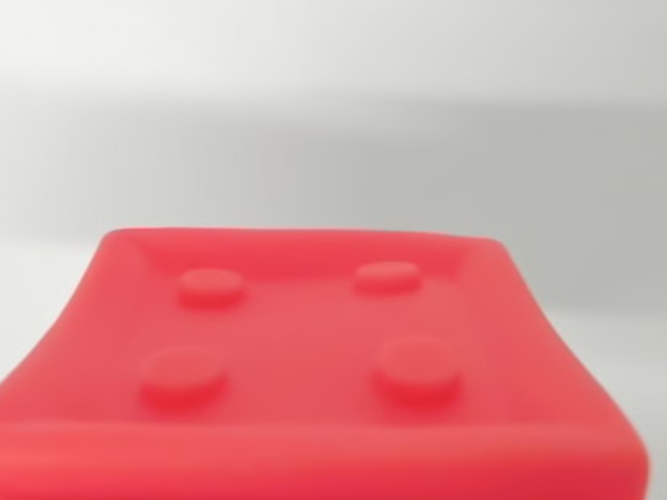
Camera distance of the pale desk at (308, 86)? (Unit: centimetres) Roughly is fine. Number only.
20
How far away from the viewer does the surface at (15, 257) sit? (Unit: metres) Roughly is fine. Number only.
0.22
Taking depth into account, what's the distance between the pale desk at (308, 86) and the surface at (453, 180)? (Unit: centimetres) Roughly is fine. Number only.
5
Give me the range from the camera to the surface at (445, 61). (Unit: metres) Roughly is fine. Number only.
0.20
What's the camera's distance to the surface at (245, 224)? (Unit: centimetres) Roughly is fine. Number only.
21
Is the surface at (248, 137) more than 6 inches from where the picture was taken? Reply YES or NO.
YES.
